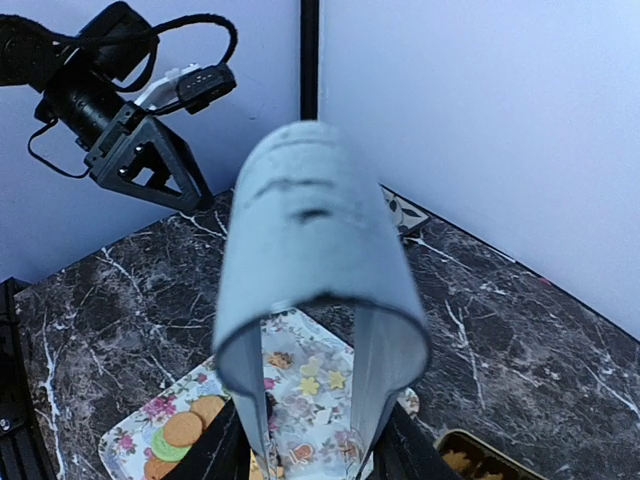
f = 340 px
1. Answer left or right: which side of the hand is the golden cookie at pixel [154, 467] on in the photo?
Left
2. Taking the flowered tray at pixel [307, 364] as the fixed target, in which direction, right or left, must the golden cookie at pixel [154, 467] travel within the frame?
Right
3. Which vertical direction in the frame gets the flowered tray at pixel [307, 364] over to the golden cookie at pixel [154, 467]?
Down
